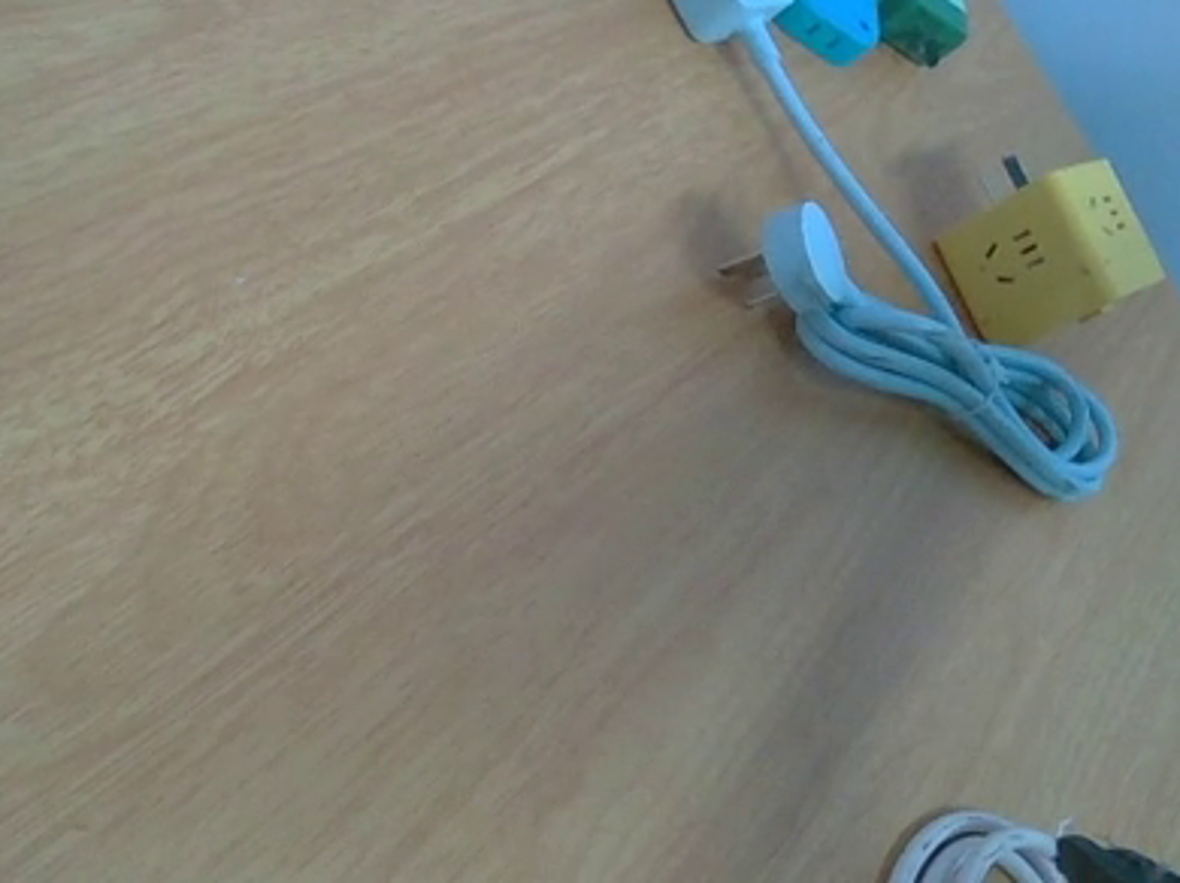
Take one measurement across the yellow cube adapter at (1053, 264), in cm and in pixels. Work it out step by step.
True size ≈ 5.8 cm
Endpoints: (1017, 191), (1080, 318)
Size in pixels = √((1080 - 1017)² + (318 - 191)²) = 142 px
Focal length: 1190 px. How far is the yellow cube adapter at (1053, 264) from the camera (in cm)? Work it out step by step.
Depth = focal length · true size / size in pixels = 1190 · 5.8 / 142 = 48.6 cm
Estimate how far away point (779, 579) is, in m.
0.392
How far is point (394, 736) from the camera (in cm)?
29.4
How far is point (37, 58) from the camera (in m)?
0.301
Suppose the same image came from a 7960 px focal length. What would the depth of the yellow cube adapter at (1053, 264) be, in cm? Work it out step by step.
Depth = focal length · true size / size in pixels = 7960 · 5.8 / 142 = 325.1 cm
